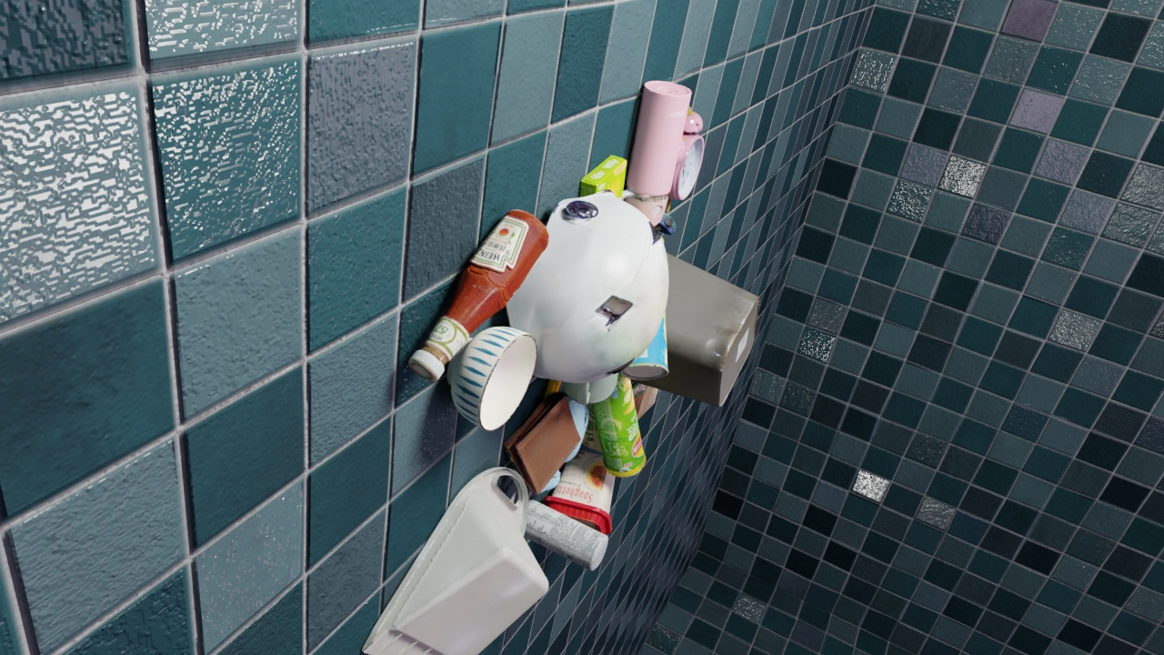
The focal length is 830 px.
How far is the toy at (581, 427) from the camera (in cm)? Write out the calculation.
Edges: (576, 401), (548, 491)
True size parallel to the image plane ≈ 14.8 cm
Size in the image = √((576 − 548)² + (491 − 401)²) = 94 px
Depth = focal length × true size / size in the image = 830 × 14.8 / 94 = 130.7 cm
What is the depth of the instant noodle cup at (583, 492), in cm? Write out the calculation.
Edges: (543, 499), (611, 533)
True size parallel to the image plane ≈ 13.1 cm
Size in the image = √((611 − 543)² + (533 − 499)²) = 76 px
Depth = focal length × true size / size in the image = 830 × 13.1 / 76 = 143.1 cm
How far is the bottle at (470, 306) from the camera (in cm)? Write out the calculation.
Edges: (534, 216), (422, 377)
True size parallel to the image plane ≈ 20.1 cm
Size in the image = √((534 − 422)² + (377 − 216)²) = 196 px
Depth = focal length × true size / size in the image = 830 × 20.1 / 196 = 85.1 cm
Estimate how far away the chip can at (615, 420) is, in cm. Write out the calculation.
Edges: (618, 377), (637, 473)
True size parallel to the image plane ≈ 15.8 cm
Size in the image = √((637 − 618)² + (473 − 377)²) = 98 px
Depth = focal length × true size / size in the image = 830 × 15.8 / 98 = 133.8 cm
